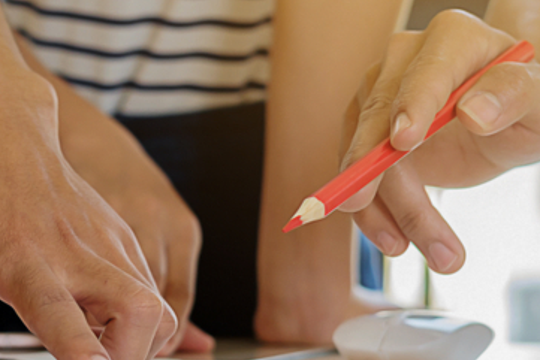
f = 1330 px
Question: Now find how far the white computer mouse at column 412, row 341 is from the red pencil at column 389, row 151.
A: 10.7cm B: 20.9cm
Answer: A

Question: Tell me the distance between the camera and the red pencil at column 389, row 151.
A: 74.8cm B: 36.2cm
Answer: A

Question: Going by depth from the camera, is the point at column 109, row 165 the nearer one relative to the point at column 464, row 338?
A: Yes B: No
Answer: B

